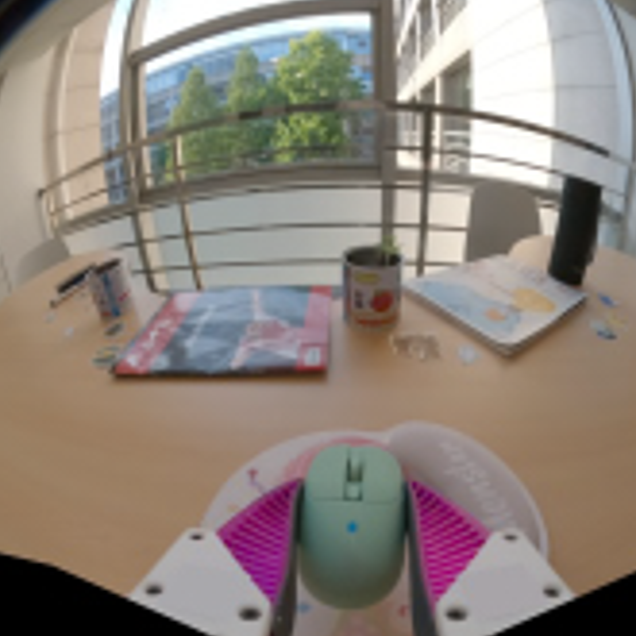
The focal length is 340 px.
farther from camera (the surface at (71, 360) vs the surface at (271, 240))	surface at (271, 240)
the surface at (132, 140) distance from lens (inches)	64.4
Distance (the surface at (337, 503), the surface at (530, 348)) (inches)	14.1
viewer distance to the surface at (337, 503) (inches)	4.8
